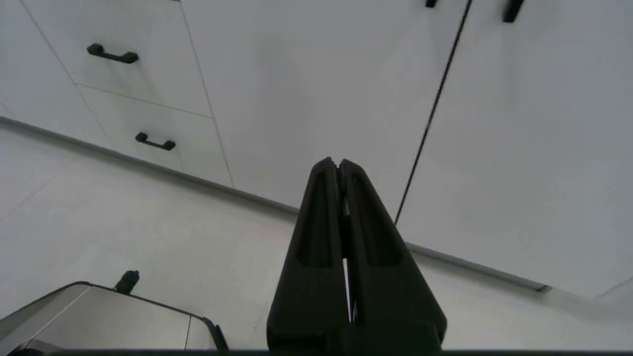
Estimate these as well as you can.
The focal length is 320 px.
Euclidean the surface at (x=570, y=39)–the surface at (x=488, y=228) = 0.36 m
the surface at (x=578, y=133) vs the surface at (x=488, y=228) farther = the surface at (x=488, y=228)
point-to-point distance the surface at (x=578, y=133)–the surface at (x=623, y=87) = 0.07 m
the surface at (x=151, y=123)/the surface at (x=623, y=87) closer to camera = the surface at (x=623, y=87)
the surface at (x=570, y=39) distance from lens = 0.33 m
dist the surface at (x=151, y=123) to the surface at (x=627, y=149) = 0.84 m
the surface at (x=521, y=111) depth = 0.41 m
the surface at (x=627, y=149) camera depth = 0.40 m
